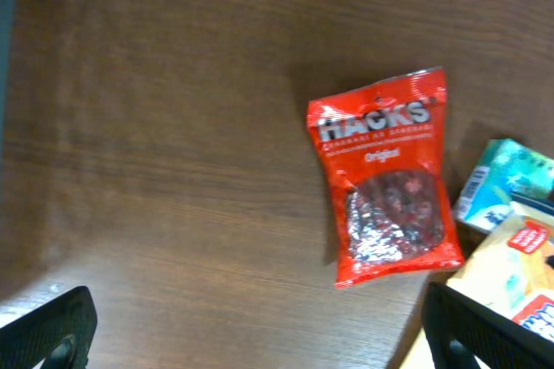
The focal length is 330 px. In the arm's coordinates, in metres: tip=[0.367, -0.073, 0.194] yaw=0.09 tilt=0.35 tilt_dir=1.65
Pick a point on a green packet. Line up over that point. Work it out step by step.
Green packet: pixel (514, 169)
Spot straight below the gripper: (259, 198)
Error right in the picture ≈ 0.207 m
Error up in the picture ≈ 0.031 m
Picture right, in the arm's axes = (cos(yaw), sin(yaw)) = (cos(0.09), sin(0.09)) = (0.996, 0.090)
Picture up, in the arm's axes = (-sin(yaw), cos(yaw)) = (-0.090, 0.996)
Move = error right · picture right + error up · picture up = 0.207 · (0.996, 0.090) + 0.031 · (-0.090, 0.996) = (0.203, 0.050) m
Target = tip + move = (0.367, -0.073) + (0.203, 0.050) = (0.570, -0.023) m
Distance to move = √(0.203² + 0.050²) = 0.209 m
Lined up to begin with (within 0.02 m)? 0.209 ≥ 0.02, so no
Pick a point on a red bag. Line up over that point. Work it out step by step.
Red bag: pixel (376, 124)
Spot straight below the gripper: (259, 198)
Error right in the picture ≈ 0.090 m
Error up in the picture ≈ 0.065 m
Picture right, in the arm's axes = (cos(yaw), sin(yaw)) = (cos(0.09), sin(0.09)) = (0.996, 0.090)
Picture up, in the arm's axes = (-sin(yaw), cos(yaw)) = (-0.090, 0.996)
Move = error right · picture right + error up · picture up = 0.090 · (0.996, 0.090) + 0.065 · (-0.090, 0.996) = (0.084, 0.073) m
Target = tip + move = (0.367, -0.073) + (0.084, 0.073) = (0.451, 0.000) m
Distance to move = √(0.084² + 0.073²) = 0.111 m
Lined up to begin with (within 0.02 m)? 0.111 ≥ 0.02, so no
